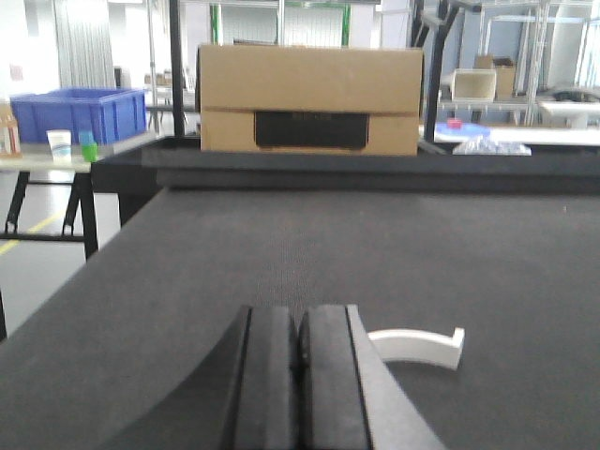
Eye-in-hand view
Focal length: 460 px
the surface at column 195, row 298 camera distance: 508 mm
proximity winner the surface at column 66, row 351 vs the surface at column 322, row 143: the surface at column 66, row 351
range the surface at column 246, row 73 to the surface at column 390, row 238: 452 mm
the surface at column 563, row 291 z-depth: 542 mm
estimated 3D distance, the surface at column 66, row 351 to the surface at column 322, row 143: 658 mm
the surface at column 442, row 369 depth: 396 mm
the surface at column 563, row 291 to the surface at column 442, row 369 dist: 241 mm
